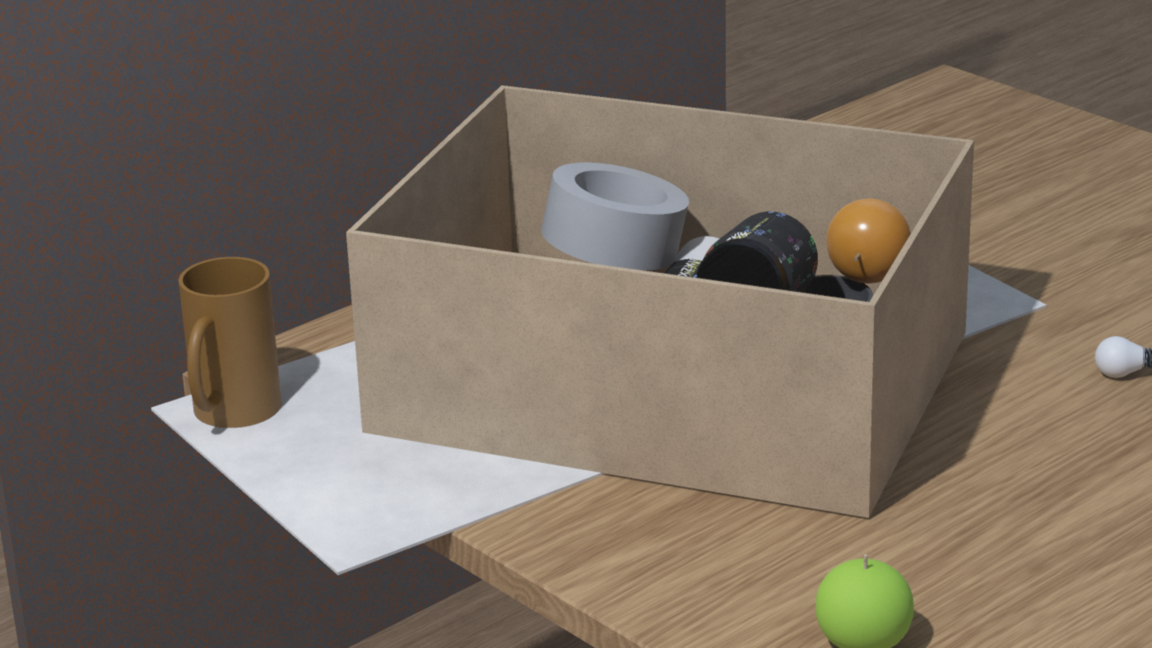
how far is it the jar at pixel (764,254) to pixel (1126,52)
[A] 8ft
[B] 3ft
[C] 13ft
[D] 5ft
A
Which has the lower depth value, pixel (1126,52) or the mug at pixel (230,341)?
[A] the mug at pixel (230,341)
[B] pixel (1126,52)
A
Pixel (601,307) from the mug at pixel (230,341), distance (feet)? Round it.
1ft.
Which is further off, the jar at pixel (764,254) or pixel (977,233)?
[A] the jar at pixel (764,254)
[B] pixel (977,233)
B
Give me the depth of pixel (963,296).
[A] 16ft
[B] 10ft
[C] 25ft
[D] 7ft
D
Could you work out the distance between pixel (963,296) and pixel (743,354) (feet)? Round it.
1ft.
